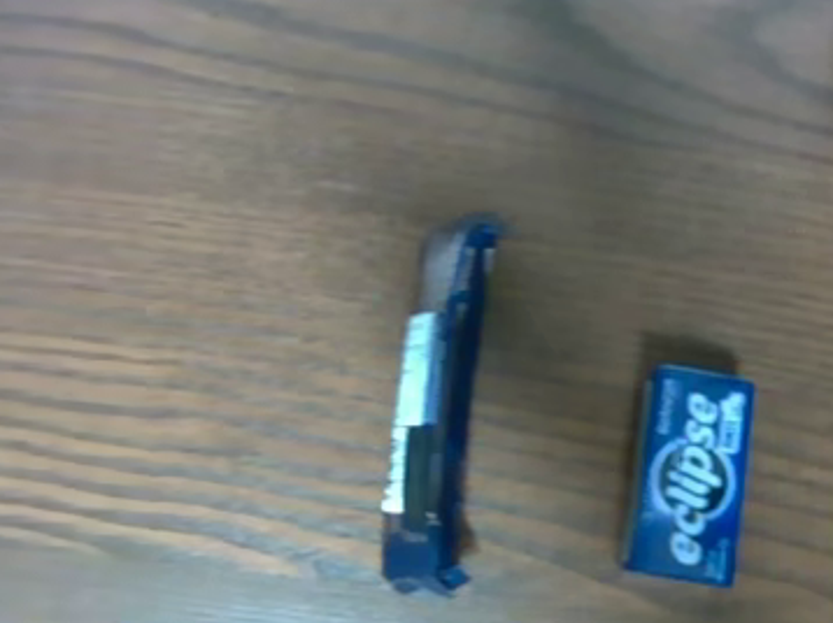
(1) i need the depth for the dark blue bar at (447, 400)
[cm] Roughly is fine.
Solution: ~27 cm
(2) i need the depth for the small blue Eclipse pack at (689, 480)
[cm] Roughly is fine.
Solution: ~27 cm
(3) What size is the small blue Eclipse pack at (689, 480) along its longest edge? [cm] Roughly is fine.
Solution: ~8 cm
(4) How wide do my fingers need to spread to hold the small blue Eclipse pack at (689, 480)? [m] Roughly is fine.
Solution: ~0.04 m
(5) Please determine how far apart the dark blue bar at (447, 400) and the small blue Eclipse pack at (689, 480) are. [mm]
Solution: ~92 mm
